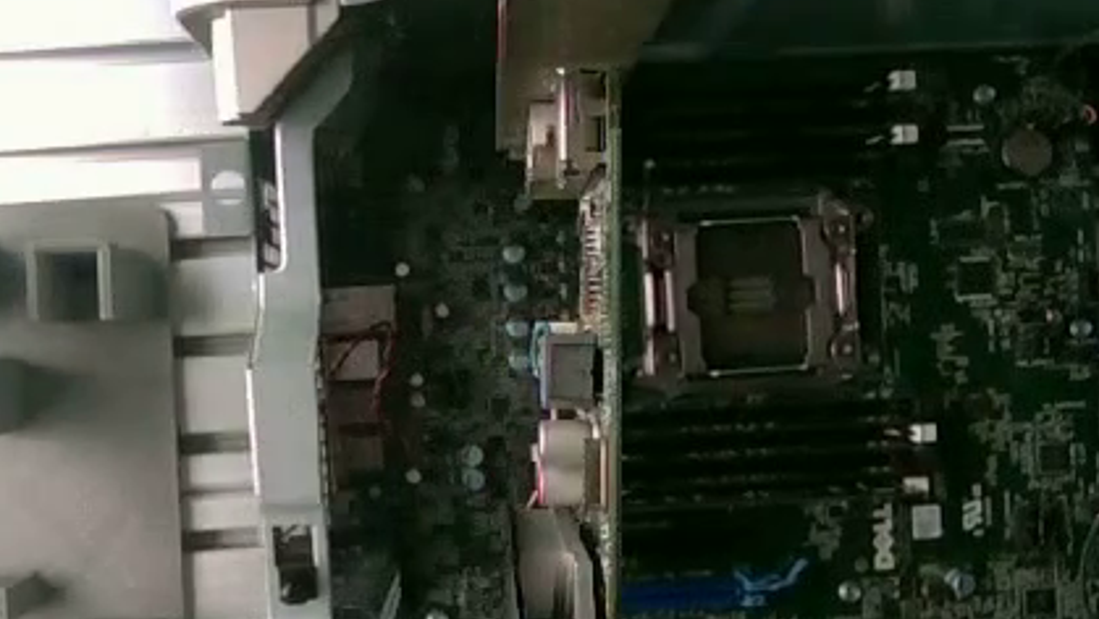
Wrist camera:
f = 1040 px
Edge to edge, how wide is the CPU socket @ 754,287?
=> 8.5cm
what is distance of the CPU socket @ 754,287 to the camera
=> 40.4cm
